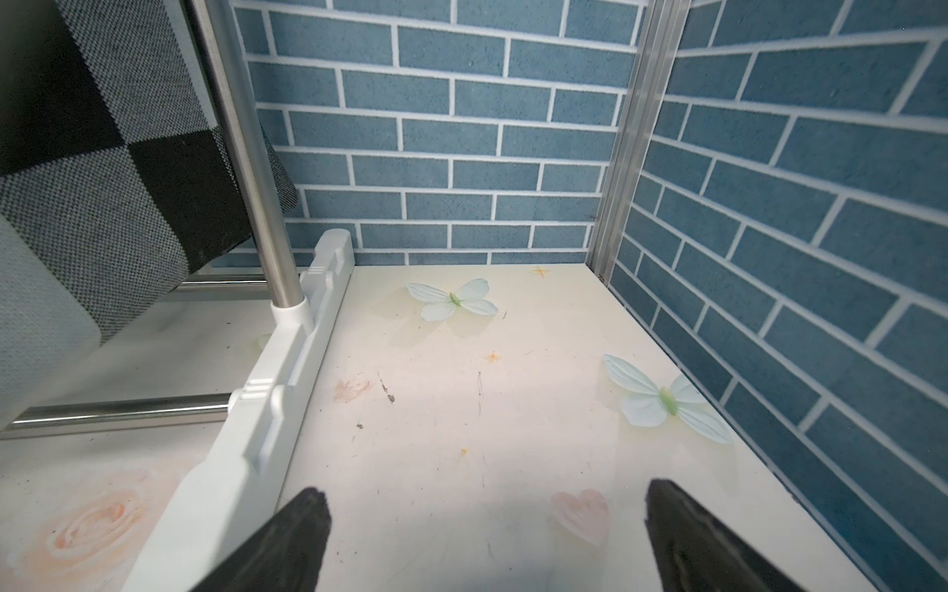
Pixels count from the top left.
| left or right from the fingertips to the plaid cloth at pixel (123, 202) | Left. |
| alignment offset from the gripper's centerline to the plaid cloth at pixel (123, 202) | Left by 21.4 cm, up by 5.1 cm. |
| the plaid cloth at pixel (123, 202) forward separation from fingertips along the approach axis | 13.9 cm. |
